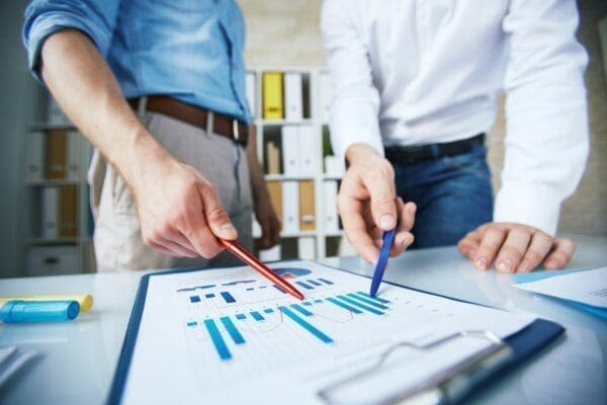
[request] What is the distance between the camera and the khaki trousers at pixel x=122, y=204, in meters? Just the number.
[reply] 0.925
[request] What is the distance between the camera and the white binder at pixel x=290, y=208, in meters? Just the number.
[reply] 2.094
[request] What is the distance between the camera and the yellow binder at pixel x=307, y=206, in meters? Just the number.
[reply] 2.115
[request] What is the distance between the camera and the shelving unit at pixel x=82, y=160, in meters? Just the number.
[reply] 2.147
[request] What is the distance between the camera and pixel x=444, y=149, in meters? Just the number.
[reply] 1.123
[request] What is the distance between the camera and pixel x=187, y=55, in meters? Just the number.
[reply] 1.018
